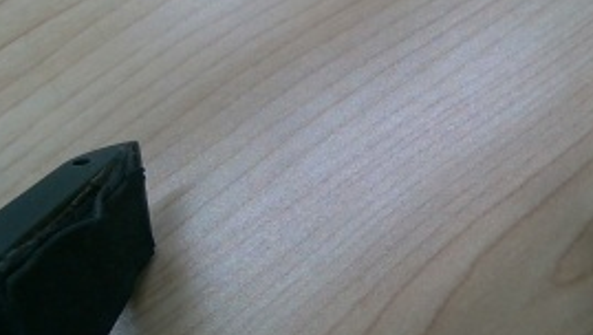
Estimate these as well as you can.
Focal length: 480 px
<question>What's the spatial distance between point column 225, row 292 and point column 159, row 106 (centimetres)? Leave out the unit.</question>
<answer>4.5</answer>
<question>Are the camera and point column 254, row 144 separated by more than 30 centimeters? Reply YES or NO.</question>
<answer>NO.</answer>
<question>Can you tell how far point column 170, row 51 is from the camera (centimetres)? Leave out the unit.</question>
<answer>11.8</answer>
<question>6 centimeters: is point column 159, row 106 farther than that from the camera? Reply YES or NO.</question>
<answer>YES.</answer>
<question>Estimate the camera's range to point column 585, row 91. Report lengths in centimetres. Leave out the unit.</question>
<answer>10.5</answer>
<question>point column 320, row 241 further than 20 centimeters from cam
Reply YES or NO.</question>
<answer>NO.</answer>
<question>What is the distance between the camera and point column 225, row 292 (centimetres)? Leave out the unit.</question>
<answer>9.5</answer>
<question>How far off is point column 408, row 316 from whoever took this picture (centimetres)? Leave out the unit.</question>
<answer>9.0</answer>
